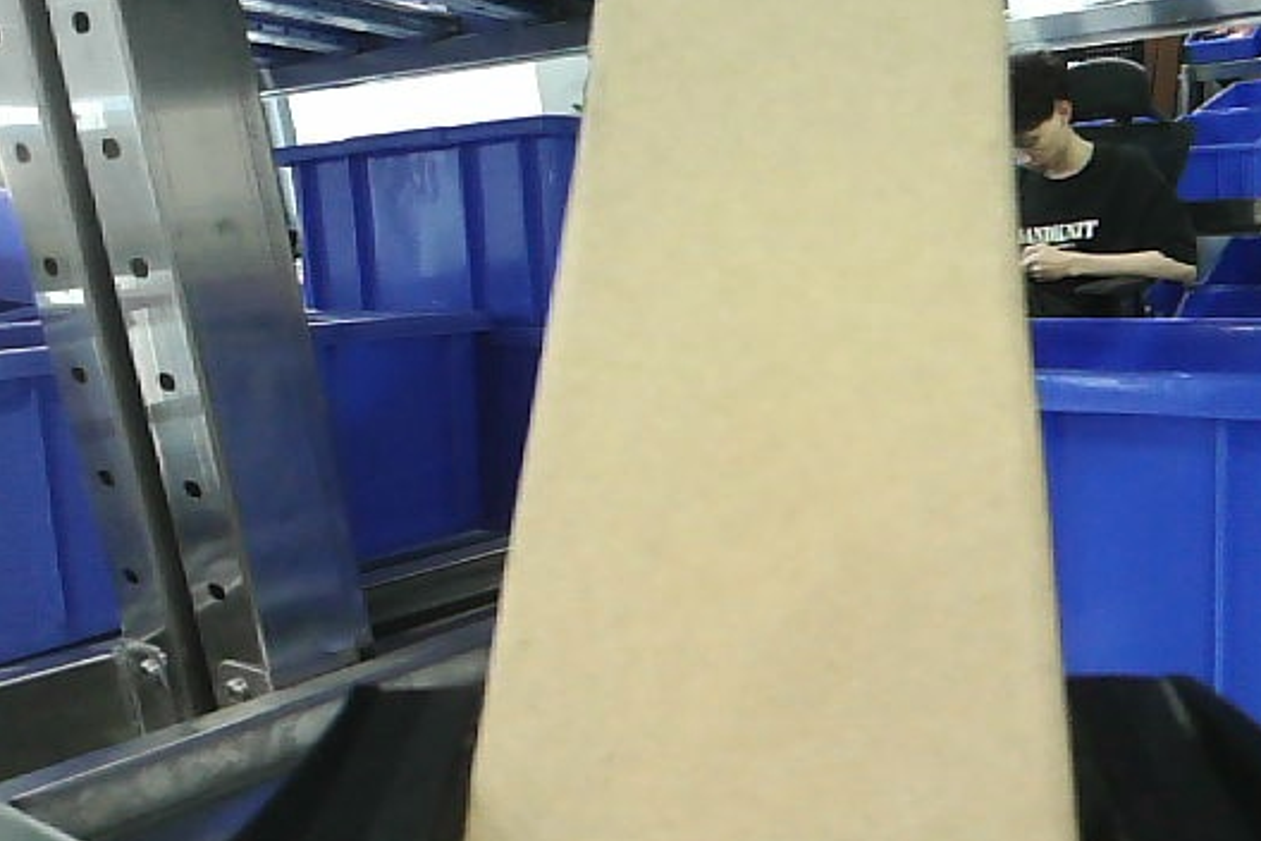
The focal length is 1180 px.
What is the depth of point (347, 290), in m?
0.963
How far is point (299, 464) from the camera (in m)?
0.567
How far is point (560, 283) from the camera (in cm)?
9.8
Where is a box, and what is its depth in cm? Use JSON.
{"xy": [784, 500], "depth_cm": 9.2}
